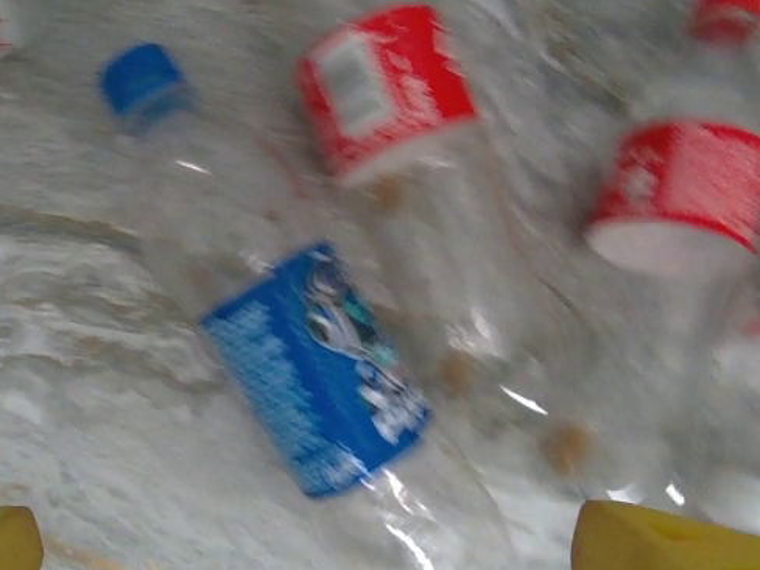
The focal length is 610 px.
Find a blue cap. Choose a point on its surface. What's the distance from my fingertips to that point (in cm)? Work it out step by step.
Where the fingertips would meet: at (302, 540), depth ≈ 9.3 cm
Blue cap: at (139, 77), depth ≈ 21.8 cm
Forward = object depth − fingertip depth = 21.8 − 9.3 = 12.5 cm
Right of the fingertips ≈ -5.7 cm
Down from the fingertips ≈ -11.9 cm
Straight-line distance = √(forward² + right² + down²) = √(12.5² + (-5.7)² + (-11.9)²) = 18.2 cm
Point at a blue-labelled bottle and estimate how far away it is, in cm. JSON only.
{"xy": [232, 243], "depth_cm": 26.1}
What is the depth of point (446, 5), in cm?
28.9
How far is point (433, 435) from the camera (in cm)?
27.0
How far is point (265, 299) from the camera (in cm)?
20.3
